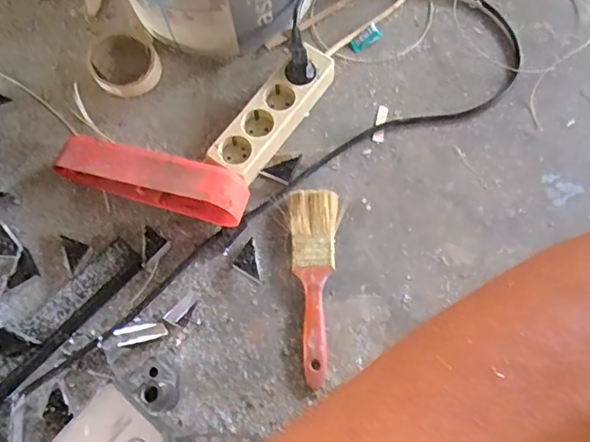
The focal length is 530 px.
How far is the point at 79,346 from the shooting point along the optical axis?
583 mm

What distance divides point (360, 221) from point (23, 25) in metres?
0.55

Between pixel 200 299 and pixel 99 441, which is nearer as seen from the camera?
pixel 99 441

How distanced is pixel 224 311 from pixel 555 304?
482 millimetres

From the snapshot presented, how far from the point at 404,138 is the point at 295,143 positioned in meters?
0.14

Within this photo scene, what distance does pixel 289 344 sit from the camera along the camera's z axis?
0.58 meters

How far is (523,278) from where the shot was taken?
15.7cm

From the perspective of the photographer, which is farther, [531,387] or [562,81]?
[562,81]

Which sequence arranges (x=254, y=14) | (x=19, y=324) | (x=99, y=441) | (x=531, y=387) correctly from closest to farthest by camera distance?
(x=531, y=387), (x=99, y=441), (x=19, y=324), (x=254, y=14)

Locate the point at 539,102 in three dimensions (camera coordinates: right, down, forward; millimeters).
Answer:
(310, -151, 669)

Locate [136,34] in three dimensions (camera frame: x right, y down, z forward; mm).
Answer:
(-217, -255, 720)

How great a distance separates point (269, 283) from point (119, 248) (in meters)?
0.18

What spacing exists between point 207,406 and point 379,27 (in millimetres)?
528

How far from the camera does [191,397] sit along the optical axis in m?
0.56

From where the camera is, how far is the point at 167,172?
583mm

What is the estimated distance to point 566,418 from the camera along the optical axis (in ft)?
0.43

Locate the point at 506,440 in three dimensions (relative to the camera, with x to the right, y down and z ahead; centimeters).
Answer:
(5.1, 5.3, 12.6)

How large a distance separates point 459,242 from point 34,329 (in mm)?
485

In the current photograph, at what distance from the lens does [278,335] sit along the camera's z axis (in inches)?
22.96

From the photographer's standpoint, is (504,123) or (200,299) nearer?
(200,299)

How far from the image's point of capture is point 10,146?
0.67 m

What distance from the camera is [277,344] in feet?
1.90

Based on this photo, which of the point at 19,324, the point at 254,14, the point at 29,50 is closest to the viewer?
the point at 19,324
